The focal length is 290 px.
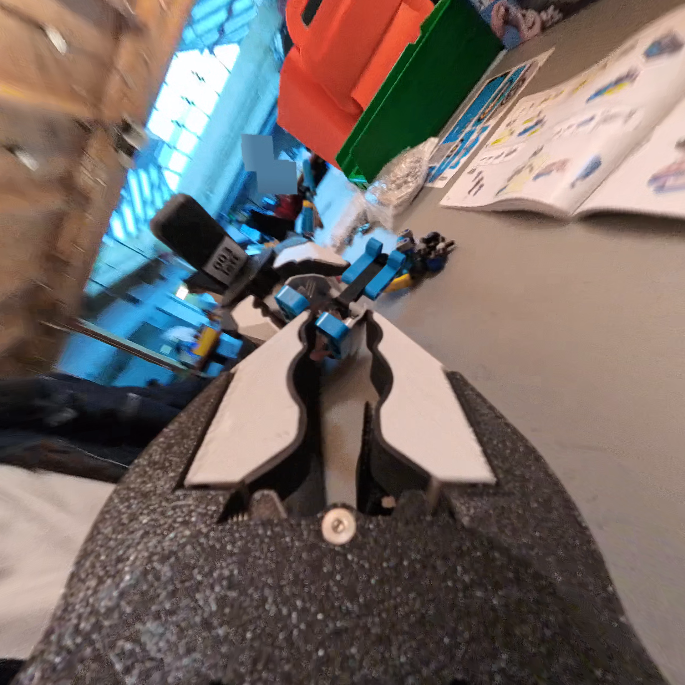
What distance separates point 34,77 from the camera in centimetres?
301.8

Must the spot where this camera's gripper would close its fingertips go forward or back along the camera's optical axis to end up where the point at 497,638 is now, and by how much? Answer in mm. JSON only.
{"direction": "back", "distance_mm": 113}

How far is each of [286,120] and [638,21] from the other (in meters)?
0.795

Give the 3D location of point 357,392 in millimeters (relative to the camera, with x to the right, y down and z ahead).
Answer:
(15, 51, 290)

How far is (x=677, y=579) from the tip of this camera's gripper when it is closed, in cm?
15.1

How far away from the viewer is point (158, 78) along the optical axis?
3.944 metres

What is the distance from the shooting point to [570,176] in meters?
0.184

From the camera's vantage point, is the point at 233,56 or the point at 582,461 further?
the point at 233,56

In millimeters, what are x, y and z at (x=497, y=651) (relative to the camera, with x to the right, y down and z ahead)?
(21, 41, 39)

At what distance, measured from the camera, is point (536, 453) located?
6.8 centimetres

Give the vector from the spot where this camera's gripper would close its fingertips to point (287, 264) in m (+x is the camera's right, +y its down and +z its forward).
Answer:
(-0.043, -0.047, 0.076)

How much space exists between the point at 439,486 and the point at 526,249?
20.5 cm

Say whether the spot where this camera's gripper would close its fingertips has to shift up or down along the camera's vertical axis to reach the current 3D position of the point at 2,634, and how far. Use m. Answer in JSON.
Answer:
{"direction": "down", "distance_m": 0.201}

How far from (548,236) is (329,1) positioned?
671mm

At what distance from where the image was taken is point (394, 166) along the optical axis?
41.4 cm

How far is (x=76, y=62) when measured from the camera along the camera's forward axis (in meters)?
3.350

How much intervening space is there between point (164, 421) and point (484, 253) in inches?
16.22

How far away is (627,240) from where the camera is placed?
0.499ft

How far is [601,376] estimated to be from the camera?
0.431 ft

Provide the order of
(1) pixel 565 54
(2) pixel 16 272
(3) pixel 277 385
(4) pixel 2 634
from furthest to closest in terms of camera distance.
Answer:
(2) pixel 16 272
(1) pixel 565 54
(4) pixel 2 634
(3) pixel 277 385

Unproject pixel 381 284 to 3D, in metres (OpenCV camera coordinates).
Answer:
(0.022, -0.032, 0.162)

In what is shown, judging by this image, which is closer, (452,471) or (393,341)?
(452,471)

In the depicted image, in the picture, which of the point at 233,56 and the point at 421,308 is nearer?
the point at 421,308

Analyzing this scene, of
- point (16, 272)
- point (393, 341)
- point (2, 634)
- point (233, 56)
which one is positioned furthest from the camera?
point (233, 56)

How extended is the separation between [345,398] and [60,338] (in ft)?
22.143

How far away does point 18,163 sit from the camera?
3404mm
